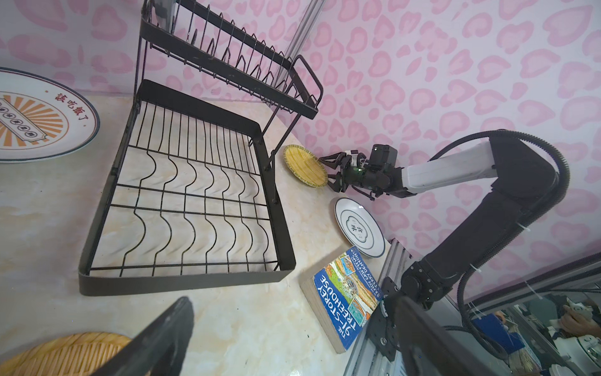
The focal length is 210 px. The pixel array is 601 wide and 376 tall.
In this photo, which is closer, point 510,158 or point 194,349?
point 194,349

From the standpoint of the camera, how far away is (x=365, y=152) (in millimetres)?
789

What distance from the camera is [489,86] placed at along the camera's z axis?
23.07 inches

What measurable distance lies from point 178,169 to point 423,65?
71.5cm

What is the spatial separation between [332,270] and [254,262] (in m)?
0.174

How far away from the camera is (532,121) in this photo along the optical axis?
56.3cm

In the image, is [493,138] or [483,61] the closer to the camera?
[493,138]

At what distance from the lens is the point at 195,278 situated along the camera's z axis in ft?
0.916

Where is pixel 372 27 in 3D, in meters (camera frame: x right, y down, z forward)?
(0.226, -0.472, 0.681)

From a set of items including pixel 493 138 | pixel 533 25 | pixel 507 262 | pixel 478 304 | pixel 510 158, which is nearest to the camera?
pixel 510 158

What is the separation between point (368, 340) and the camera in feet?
1.481

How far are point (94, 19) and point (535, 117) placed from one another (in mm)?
998

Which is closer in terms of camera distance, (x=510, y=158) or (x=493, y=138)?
(x=510, y=158)

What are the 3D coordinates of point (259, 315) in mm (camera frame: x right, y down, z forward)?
(-70, 200, 357)

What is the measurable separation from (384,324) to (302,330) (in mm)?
219

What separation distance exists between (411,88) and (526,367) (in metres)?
0.881

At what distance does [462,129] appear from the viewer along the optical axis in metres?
0.636

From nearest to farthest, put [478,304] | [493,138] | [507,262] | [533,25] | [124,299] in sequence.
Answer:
1. [124,299]
2. [493,138]
3. [533,25]
4. [507,262]
5. [478,304]

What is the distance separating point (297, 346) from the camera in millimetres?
361

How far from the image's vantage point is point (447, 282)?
1.379 feet

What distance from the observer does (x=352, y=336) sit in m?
0.408

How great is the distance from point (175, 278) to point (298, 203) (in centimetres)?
37.3

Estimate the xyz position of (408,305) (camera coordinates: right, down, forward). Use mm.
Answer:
(43, 44, 87)
